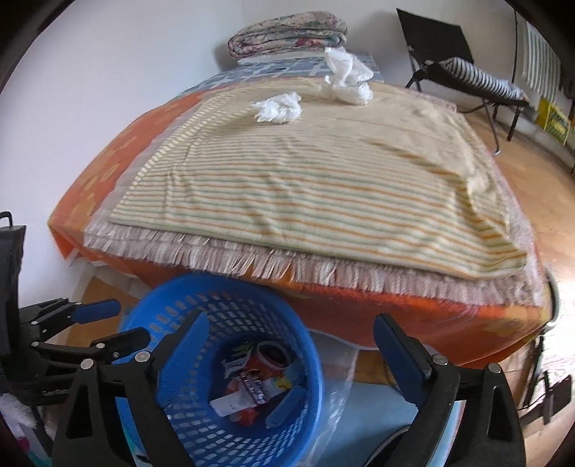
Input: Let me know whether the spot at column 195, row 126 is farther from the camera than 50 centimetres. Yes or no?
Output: no
